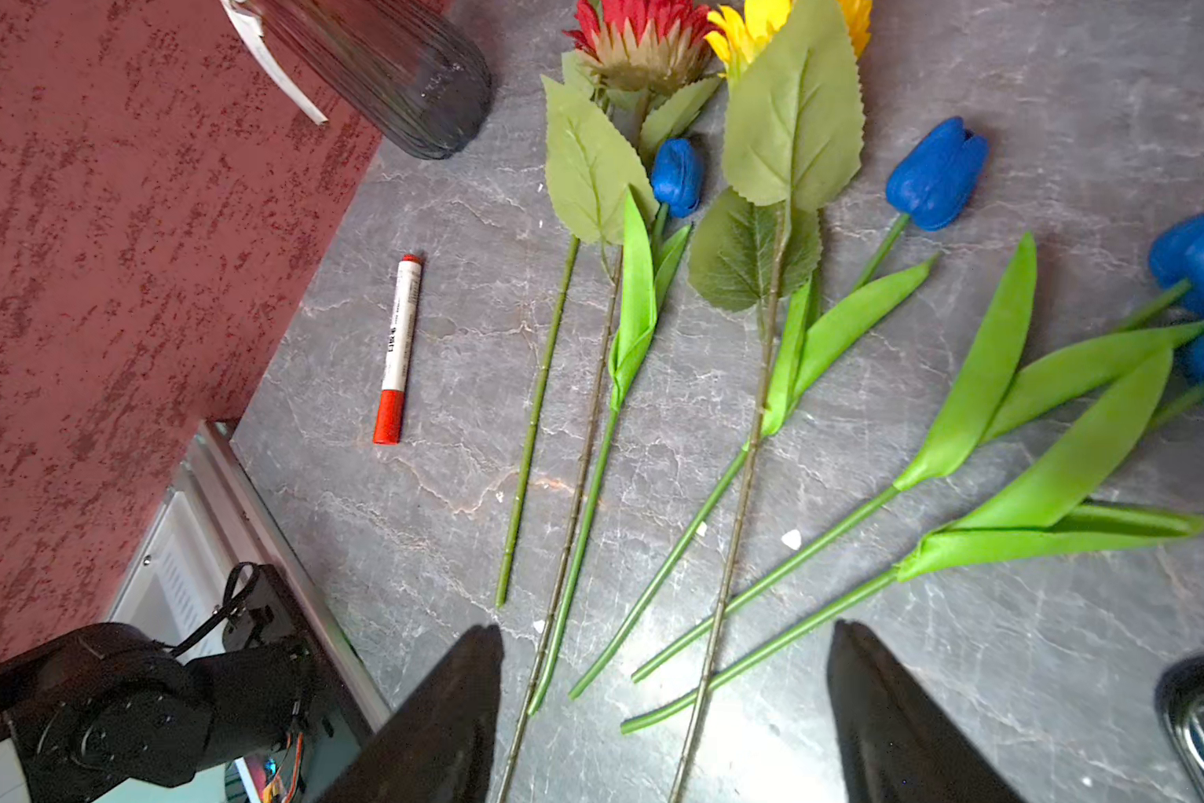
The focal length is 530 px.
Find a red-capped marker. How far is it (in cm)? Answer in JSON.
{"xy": [408, 283], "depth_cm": 42.6}
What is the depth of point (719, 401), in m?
0.291
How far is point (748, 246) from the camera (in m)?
0.287
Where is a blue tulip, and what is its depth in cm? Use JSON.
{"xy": [679, 165], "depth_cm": 30.7}
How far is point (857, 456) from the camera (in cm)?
25.1
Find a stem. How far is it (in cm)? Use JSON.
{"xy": [538, 394], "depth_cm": 35.0}
